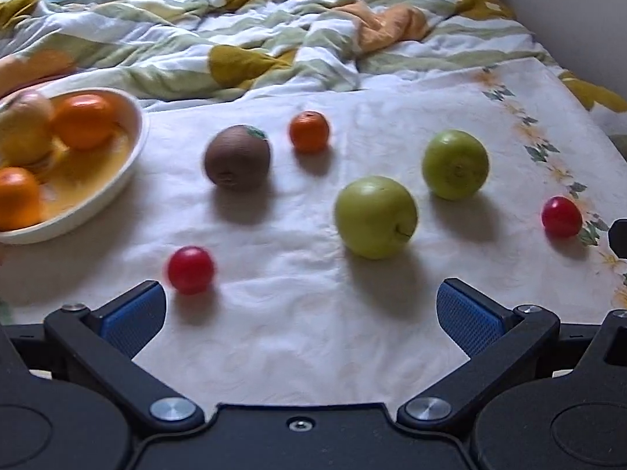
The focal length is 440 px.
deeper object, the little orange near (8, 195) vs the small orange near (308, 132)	The small orange
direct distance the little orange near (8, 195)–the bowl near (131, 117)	0.138 metres
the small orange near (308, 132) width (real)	0.033 metres
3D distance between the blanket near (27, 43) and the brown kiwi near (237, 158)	0.819 metres
